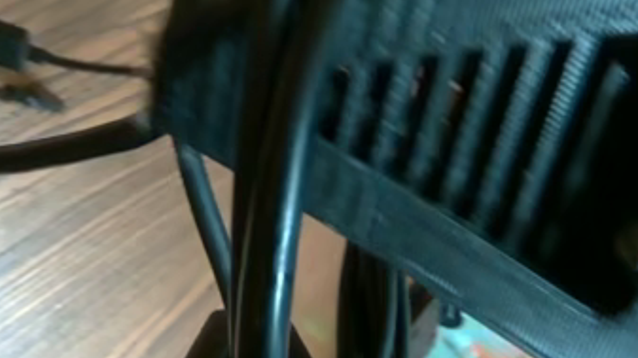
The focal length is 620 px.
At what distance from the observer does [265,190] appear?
0.226 feet

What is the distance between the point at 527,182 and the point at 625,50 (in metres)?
0.019

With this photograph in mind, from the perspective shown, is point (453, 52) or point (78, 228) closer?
point (453, 52)

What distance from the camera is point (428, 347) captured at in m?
0.644

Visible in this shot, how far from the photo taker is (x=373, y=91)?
7.3 centimetres

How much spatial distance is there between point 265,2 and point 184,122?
0.058ft

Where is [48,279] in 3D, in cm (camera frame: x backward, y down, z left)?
(-27.3, 4.6, 12.3)

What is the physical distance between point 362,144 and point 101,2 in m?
0.210

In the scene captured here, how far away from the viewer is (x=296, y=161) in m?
0.069

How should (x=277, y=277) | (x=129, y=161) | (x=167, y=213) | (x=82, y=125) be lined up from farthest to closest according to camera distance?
1. (x=167, y=213)
2. (x=129, y=161)
3. (x=82, y=125)
4. (x=277, y=277)

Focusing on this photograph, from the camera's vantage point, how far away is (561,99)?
7.4 cm

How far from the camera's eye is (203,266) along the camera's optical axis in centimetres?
35.9

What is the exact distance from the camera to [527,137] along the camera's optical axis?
76mm

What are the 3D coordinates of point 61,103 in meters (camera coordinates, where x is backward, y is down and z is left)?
(-0.249, -0.032, 0.109)

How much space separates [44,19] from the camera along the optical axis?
230 millimetres

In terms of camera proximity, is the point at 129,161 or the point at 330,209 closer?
the point at 330,209

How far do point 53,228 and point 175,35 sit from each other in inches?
8.84

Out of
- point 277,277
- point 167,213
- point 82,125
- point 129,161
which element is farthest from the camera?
point 167,213

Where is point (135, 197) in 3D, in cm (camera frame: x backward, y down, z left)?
(-30.0, 0.9, 9.1)

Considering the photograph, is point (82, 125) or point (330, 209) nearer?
point (330, 209)

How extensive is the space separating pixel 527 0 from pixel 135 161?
0.828 feet

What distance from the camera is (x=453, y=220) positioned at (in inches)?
3.06

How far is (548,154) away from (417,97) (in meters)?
0.018
